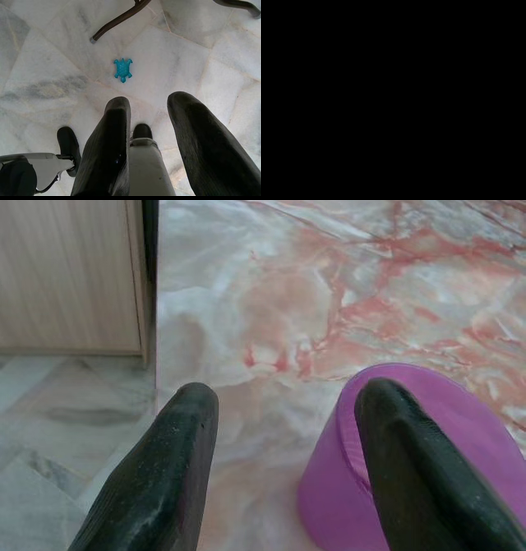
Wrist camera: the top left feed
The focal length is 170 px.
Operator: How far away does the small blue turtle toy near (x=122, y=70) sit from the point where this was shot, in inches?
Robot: 24.3 inches
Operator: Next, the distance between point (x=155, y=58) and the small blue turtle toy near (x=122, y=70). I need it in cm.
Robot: 13.4 centimeters
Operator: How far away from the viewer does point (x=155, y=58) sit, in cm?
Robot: 62.6 centimeters
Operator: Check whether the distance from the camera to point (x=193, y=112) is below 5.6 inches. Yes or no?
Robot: yes
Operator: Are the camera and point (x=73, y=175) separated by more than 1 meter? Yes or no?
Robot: no
